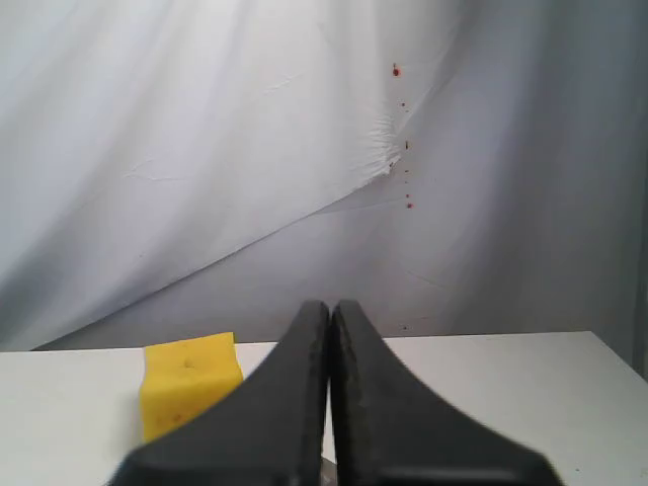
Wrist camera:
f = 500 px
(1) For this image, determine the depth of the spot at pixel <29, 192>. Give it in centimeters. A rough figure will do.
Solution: About 90 cm
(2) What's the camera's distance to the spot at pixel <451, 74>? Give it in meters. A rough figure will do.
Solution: About 0.86 m
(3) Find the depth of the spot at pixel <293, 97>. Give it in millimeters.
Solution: About 867 mm
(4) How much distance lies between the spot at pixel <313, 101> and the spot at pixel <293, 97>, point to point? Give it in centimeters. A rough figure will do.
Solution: About 4 cm
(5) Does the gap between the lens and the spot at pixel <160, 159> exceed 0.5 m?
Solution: Yes
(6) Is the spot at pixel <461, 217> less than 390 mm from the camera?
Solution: No
